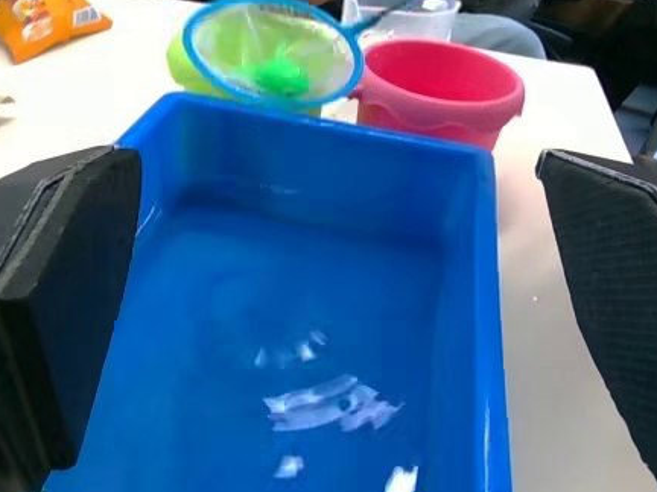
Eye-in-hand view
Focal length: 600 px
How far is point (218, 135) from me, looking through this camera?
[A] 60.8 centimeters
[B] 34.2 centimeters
B
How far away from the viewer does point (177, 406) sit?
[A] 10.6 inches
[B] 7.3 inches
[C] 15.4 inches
A
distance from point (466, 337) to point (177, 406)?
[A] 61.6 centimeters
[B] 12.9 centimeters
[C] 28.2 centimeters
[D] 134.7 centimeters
B
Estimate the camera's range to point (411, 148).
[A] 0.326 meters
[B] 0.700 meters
A
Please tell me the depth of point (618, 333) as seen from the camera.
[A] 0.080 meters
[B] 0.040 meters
A
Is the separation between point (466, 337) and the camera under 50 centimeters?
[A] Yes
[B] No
A
